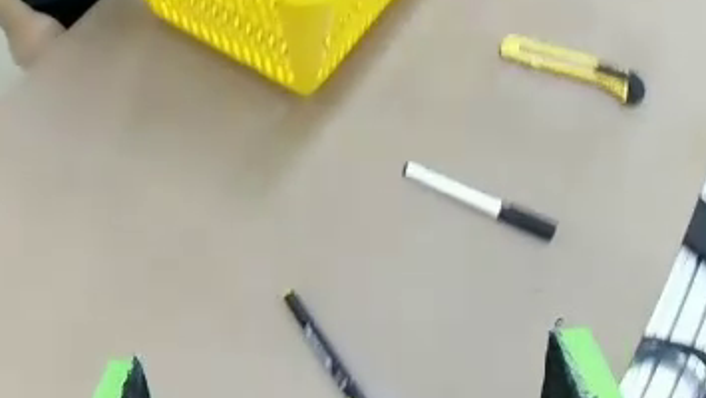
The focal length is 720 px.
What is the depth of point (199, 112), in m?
0.635
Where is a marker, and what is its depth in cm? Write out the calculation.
Pixel: (533, 223)
Opposite edges: (405, 170), (553, 232)
Size in the image = sqrt((553 - 405)**2 + (232 - 170)**2) = 160 px
Actual size ~ 13.5 cm
Depth = focal length * actual size / size in the image = 720 * 13.5 / 160 = 60.8 cm
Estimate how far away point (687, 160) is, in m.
0.604
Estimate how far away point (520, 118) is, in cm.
62.8
